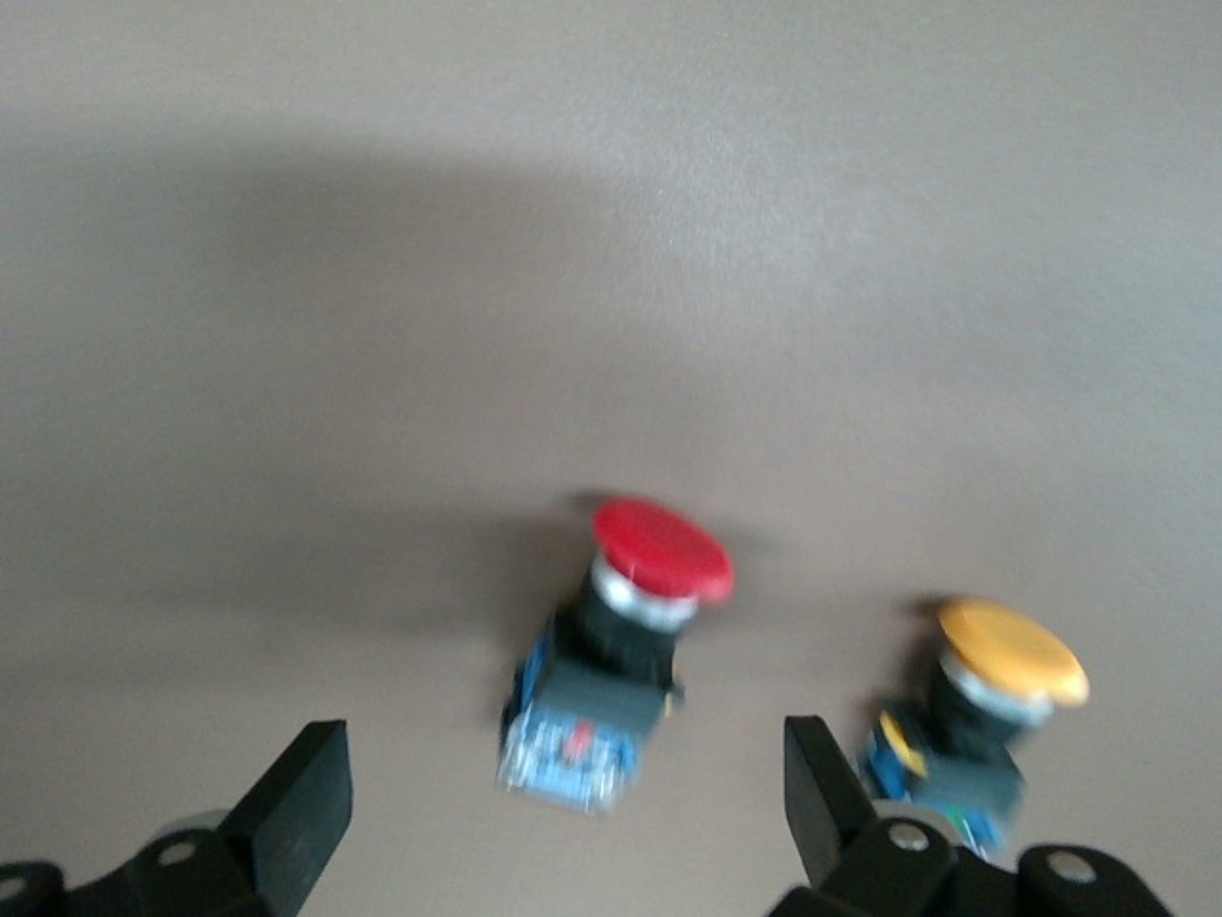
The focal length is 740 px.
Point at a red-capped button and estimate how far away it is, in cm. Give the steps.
Position in the image: (659, 549)
Edges: (593, 518), (732, 587)
Apparent size = sqrt((732 - 593)^2 + (587 - 518)^2) = 155 px
True size ≈ 3.8 cm
Distance from the camera = focal length * true size / apparent size = 740 * 3.8 / 155 = 18.1 cm
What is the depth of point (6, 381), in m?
0.172
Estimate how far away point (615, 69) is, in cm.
16.4
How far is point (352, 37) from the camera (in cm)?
15.7
